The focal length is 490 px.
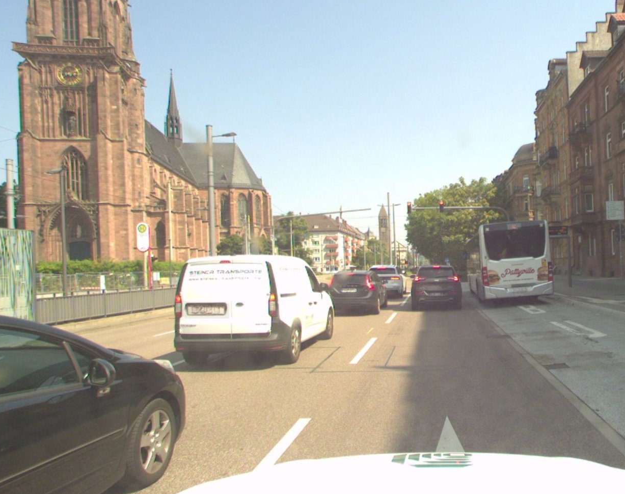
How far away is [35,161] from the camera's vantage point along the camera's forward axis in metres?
77.6

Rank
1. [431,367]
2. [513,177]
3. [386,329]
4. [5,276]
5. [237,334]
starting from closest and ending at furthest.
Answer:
[431,367], [237,334], [386,329], [5,276], [513,177]

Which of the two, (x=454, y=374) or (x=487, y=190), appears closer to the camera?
(x=454, y=374)

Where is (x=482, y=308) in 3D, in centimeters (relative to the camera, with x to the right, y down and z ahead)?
(620, 221, 1703)

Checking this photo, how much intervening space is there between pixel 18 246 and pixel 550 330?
14.0 m

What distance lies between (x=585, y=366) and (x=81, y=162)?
80.5 meters

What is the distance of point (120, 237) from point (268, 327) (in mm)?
73411

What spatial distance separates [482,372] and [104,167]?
7632cm

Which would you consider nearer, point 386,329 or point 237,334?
point 237,334

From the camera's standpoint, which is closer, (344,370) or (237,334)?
(344,370)

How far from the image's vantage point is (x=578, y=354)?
734 cm

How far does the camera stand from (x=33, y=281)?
51.0 ft

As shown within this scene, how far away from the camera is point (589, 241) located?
37306 mm

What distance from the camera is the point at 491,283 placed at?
16516 millimetres

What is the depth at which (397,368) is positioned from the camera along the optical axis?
24.4 ft

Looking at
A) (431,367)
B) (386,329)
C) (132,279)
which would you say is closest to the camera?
(431,367)

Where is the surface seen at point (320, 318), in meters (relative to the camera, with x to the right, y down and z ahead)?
(0.25, 1.44, 10.25)

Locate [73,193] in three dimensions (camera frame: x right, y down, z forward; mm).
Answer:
(-31606, -7133, 78209)

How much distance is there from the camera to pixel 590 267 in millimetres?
36494

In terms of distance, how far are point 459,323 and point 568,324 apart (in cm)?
295

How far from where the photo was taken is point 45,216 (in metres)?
76.2

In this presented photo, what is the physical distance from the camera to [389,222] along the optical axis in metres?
55.8

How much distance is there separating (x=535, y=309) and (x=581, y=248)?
31.6 metres
